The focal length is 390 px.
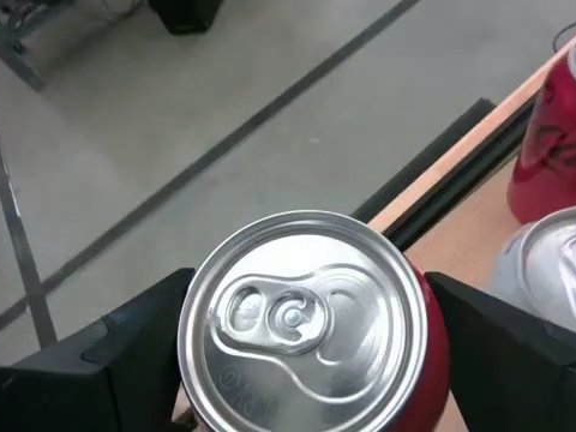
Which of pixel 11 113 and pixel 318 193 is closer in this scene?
pixel 318 193

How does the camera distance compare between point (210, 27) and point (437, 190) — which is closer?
point (437, 190)

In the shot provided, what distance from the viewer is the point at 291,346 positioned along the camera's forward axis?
0.261ft

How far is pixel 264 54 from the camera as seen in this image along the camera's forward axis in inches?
71.81

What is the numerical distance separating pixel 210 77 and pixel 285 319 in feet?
6.36

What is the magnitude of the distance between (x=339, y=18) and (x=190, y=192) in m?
1.06

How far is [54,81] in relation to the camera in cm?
226.2

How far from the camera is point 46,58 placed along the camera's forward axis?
7.914 ft

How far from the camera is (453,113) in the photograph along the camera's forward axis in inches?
53.89

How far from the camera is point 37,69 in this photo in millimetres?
2376

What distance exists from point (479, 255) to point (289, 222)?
0.22 metres

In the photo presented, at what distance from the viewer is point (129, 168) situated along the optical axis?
1.71m

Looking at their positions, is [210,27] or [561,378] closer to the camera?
[561,378]

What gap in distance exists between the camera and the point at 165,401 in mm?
81

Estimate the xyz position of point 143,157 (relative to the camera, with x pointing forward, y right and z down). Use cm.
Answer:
(171.9, -64.9, -26.1)

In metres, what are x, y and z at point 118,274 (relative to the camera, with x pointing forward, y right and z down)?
(1.434, -0.639, 0.219)

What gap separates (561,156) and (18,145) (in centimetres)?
246.9

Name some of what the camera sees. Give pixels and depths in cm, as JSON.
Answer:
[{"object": "red canned beverage", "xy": [300, 318], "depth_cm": 8.2}]
